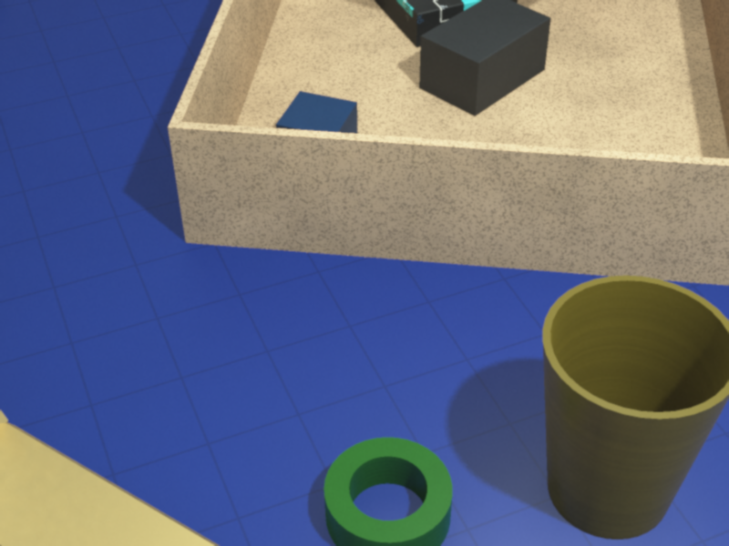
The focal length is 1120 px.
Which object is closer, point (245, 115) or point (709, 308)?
point (709, 308)

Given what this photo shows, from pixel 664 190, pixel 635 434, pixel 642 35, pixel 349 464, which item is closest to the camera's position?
pixel 635 434

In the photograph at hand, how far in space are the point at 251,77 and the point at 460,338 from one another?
0.25 meters

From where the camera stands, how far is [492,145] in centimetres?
53.3

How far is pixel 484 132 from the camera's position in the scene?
66.3 centimetres

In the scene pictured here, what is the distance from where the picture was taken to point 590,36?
2.431 feet

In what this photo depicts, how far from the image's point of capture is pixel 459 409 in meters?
0.51

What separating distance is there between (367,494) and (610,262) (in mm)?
184

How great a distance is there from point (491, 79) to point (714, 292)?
191 mm

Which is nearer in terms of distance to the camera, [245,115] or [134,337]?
[134,337]

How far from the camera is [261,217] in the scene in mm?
578

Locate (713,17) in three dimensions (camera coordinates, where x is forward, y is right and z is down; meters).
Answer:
(0.726, 0.226, -0.166)

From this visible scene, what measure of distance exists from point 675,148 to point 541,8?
0.17m

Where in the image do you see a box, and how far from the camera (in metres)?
[483,54], 0.654 metres

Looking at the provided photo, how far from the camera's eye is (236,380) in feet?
1.72

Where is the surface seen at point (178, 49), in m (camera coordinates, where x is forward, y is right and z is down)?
(0.739, -0.123, -0.148)

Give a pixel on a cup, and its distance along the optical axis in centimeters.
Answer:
[636, 369], 46.5 centimeters

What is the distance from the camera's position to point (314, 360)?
1.750ft

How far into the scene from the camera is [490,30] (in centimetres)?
67.4
